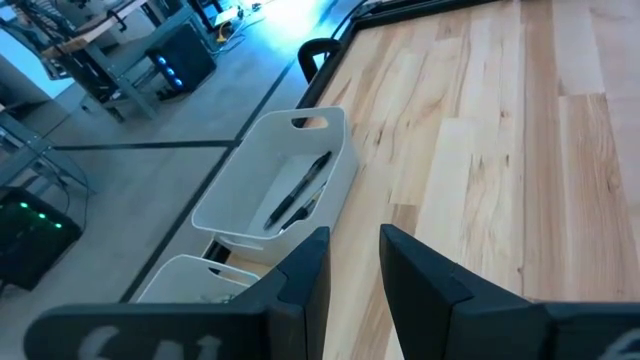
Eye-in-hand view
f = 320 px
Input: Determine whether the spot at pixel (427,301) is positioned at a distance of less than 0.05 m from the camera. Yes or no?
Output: no
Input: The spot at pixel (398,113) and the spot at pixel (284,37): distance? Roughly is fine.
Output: approximately 3.3 m
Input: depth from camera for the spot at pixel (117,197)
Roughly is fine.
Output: approximately 2.4 m
